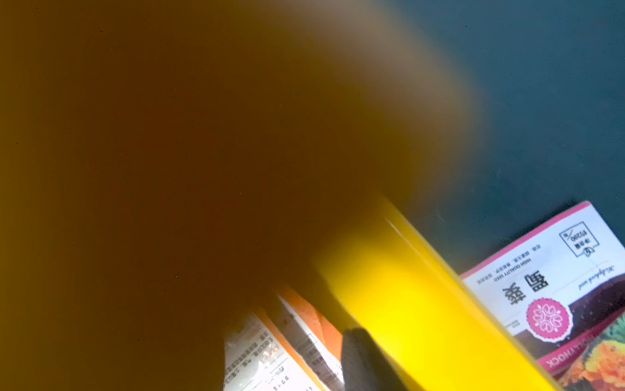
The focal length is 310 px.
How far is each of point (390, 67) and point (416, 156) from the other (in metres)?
0.06

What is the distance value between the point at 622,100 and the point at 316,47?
0.19m

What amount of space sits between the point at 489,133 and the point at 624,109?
0.234ft

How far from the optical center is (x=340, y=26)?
0.715 ft

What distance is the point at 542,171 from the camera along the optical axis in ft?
0.69

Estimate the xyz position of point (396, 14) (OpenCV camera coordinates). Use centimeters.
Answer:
(5.6, -11.6, 21.3)

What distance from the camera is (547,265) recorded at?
0.697ft

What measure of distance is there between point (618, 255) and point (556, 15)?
13.9 cm

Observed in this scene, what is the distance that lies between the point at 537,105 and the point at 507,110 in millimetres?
17

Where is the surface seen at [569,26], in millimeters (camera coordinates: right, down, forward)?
(155, -97, 203)

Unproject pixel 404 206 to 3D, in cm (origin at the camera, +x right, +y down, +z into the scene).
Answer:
(6.1, 0.6, 22.1)

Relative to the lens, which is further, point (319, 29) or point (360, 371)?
point (319, 29)

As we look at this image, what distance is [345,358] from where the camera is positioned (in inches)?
3.68

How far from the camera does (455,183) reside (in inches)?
8.54

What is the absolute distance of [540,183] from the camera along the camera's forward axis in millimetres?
211

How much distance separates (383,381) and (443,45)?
0.656 ft

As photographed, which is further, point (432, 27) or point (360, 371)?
point (432, 27)

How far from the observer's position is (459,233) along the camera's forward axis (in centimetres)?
21.9

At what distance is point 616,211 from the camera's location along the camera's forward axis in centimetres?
20.8

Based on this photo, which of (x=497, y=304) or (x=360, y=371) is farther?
(x=497, y=304)

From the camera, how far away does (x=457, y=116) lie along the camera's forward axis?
214 millimetres
